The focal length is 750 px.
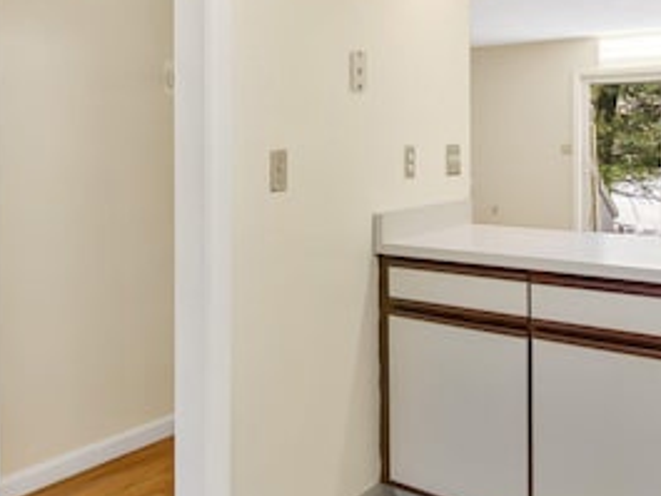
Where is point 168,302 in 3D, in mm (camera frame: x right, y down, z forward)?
(-730, 232, 3328)

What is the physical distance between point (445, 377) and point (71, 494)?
1.43 m

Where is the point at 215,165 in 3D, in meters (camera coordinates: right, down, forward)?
(-0.31, -0.22, 1.95)

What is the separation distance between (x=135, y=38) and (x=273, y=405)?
166cm

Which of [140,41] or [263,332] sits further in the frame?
[140,41]

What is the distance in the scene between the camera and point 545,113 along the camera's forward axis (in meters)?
9.21

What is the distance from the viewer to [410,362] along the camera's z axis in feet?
8.75

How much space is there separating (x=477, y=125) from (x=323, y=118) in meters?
7.80

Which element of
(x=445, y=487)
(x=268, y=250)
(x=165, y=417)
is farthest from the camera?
(x=165, y=417)

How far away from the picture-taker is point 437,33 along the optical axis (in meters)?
2.93

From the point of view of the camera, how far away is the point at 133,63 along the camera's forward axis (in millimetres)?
3012

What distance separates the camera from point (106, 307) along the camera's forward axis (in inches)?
120

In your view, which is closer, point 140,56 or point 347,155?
point 347,155

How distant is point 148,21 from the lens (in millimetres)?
3049

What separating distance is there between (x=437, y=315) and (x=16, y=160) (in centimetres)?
158

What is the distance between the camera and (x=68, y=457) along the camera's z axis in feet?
9.63

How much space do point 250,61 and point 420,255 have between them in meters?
0.93

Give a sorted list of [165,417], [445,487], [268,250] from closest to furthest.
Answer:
[268,250] < [445,487] < [165,417]

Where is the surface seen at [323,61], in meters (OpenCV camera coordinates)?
(-0.03, -0.60, 2.31)

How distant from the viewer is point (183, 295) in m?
2.03

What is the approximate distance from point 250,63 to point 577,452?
1.48 m

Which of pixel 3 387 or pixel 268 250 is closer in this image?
pixel 268 250

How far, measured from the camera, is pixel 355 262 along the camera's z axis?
2578 mm
